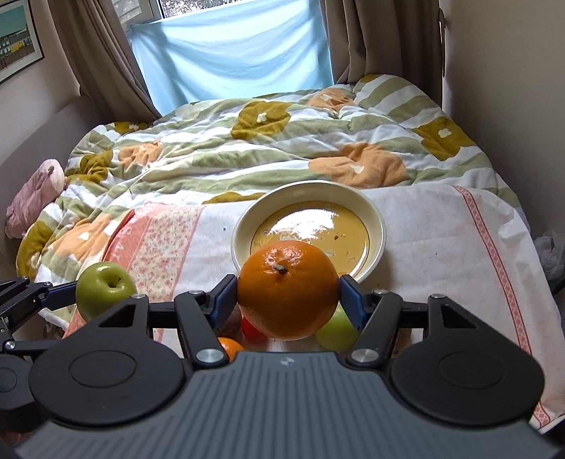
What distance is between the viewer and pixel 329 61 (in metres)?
1.321

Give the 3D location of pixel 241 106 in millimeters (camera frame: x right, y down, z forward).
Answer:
(-202, -500, 1112)

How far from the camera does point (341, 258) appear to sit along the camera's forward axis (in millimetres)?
333

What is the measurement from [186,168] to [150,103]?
91.9 cm

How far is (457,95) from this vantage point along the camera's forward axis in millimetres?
1018

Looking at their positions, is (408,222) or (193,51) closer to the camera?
(408,222)

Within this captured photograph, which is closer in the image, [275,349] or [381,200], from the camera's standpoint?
[275,349]

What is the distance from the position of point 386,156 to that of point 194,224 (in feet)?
1.905

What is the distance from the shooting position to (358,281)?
274mm

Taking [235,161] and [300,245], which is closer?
[300,245]

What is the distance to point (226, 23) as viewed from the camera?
1183 millimetres

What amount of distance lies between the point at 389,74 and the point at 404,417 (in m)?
1.375

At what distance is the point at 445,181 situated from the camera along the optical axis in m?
0.623

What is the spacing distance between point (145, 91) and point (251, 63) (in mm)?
706

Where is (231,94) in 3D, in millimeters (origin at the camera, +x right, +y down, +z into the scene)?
(-331, -756, 1480)

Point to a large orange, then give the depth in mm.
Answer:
[287, 289], 120 mm

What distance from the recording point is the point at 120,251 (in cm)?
42.1

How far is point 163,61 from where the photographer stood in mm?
1325
